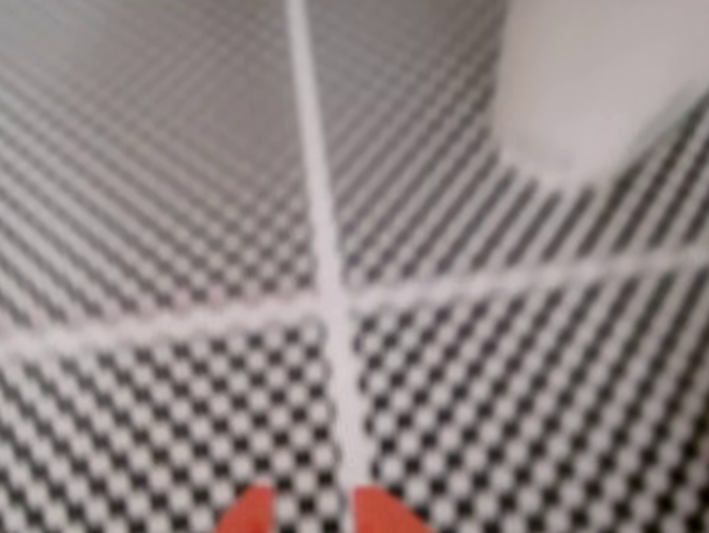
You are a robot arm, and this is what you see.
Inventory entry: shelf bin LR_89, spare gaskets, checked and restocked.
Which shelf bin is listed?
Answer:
The shelf bin listed is LR_89.
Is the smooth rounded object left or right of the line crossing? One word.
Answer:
Right
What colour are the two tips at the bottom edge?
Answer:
Red-orange
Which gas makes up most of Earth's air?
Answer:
Nitrogen
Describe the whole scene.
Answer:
A blurry close-up shows a surface covered in a fine black and white checkered pattern, divided by two crossing white lines. A smooth, rounded whitish object is at the upper right, and two red-orange gripper tips poke in at the bottom.
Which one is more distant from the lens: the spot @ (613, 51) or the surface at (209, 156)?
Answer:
surface at (209, 156)
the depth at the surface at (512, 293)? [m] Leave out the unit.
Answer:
0.172
